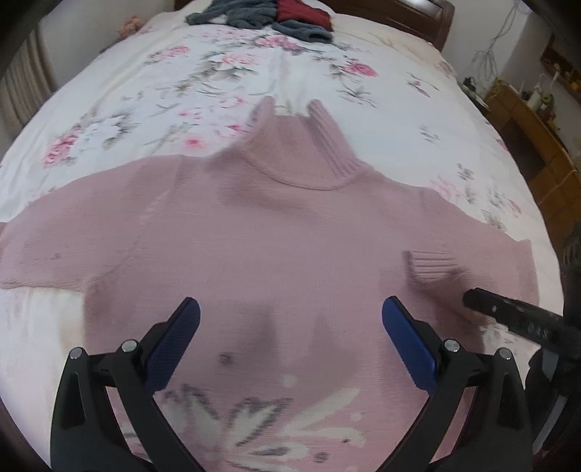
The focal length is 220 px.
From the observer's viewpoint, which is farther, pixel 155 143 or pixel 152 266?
pixel 155 143

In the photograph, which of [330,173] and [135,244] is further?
[330,173]

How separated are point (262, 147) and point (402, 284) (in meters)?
0.210

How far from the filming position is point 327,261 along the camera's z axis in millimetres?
211

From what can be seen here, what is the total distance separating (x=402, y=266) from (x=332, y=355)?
11.8 cm

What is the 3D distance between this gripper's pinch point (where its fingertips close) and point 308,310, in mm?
66

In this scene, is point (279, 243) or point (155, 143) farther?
point (155, 143)

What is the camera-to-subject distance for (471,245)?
0.239 m

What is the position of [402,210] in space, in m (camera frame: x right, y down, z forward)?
(0.137, -0.036, 0.251)

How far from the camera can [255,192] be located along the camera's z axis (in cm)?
23.2

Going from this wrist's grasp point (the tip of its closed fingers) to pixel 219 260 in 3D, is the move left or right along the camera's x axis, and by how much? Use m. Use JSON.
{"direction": "left", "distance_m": 0.066}

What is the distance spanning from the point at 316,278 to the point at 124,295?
7.31 inches

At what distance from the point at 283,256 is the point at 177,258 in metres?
0.101

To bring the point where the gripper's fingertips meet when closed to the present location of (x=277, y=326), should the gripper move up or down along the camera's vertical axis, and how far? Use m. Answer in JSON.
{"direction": "down", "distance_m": 0.040}

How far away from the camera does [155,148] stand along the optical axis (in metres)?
0.246

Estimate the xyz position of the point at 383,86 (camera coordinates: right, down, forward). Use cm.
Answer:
(22.6, -37.6, 42.0)

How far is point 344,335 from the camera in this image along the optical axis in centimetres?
18.2

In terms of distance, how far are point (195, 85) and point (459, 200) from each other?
0.512m

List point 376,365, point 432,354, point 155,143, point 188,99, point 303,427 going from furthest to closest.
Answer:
1. point 188,99
2. point 155,143
3. point 376,365
4. point 303,427
5. point 432,354

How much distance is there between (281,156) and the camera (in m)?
0.259

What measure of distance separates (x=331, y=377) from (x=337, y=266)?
0.343ft

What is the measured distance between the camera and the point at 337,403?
5.95 inches

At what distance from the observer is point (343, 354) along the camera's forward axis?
174 millimetres

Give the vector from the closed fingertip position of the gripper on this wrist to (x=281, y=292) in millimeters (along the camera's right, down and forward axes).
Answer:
(-9, 12, 62)

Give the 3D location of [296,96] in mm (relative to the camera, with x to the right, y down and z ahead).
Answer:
(9, -261, 349)

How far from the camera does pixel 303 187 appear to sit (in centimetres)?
24.9

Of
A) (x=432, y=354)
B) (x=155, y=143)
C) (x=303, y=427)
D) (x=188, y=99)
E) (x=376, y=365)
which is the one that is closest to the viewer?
(x=432, y=354)
